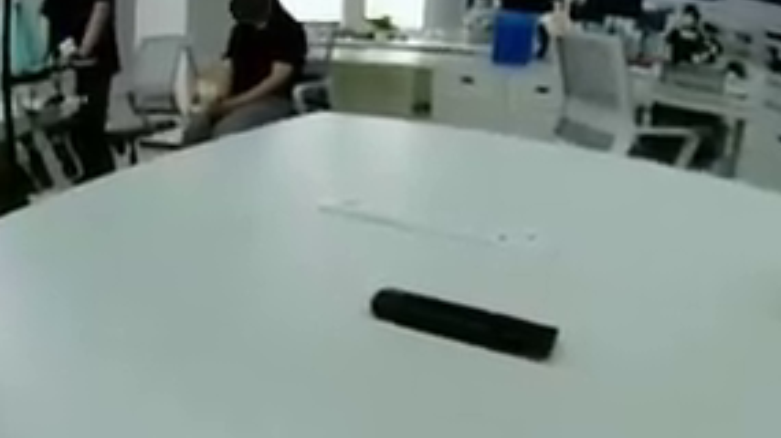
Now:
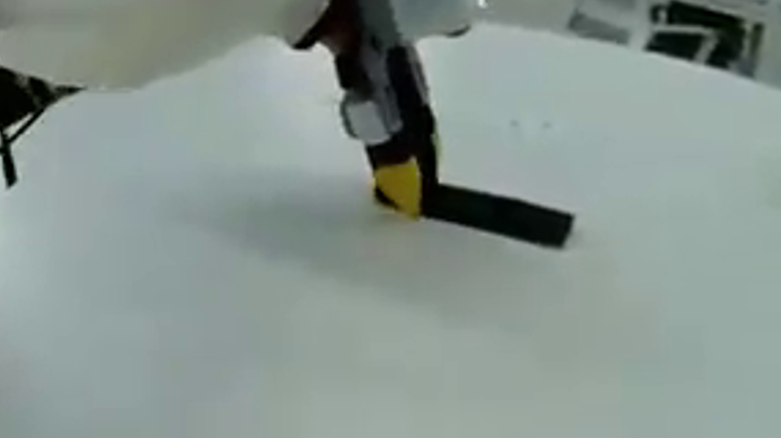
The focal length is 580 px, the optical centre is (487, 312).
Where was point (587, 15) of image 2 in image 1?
[573, 119]
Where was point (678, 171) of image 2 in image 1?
[659, 278]
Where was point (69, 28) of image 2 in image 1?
moved
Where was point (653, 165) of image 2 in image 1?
[636, 273]
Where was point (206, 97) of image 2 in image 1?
[207, 199]
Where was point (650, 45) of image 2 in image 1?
[634, 149]
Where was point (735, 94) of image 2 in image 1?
[716, 196]
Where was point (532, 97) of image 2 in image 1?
[520, 207]
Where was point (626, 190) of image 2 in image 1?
[609, 299]
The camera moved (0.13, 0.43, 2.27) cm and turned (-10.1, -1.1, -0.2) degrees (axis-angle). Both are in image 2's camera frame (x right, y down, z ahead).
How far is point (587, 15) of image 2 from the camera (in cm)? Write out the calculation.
In image 1: (573, 119)
Lens distortion: too large to triangulate
Depth by eye ≈ 196.1 cm
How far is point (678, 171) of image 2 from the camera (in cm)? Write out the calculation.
In image 1: (659, 278)
Lens distortion: too large to triangulate
Depth by eye ≈ 53.5 cm
